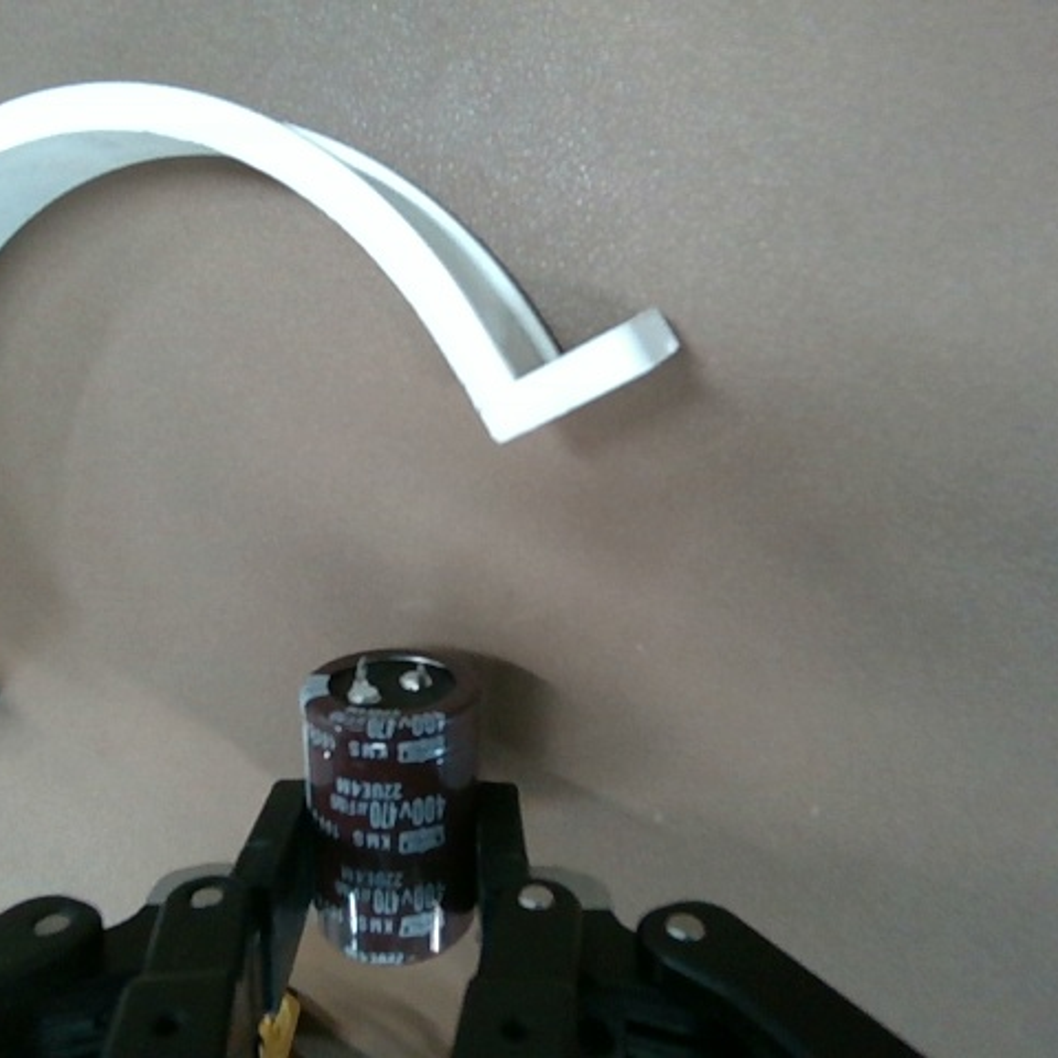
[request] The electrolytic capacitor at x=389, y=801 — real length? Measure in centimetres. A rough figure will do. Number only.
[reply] 5
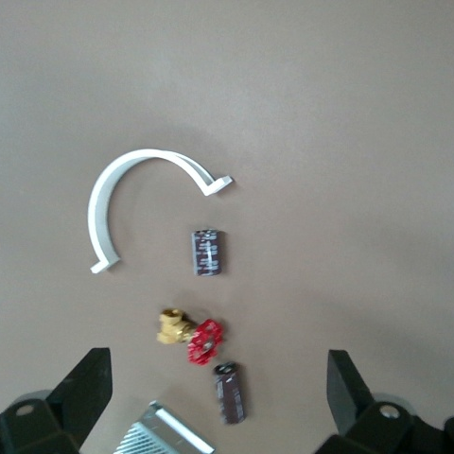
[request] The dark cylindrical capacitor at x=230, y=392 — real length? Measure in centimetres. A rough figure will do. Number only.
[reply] 7
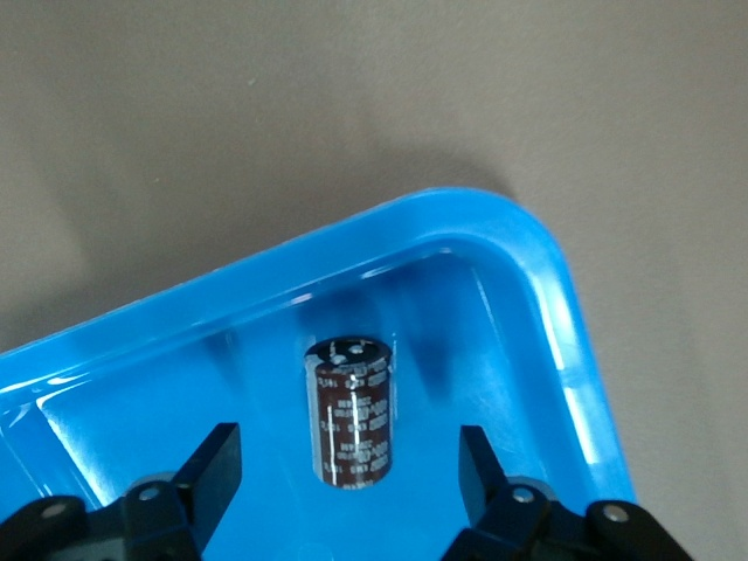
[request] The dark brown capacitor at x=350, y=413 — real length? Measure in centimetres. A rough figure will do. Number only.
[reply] 5
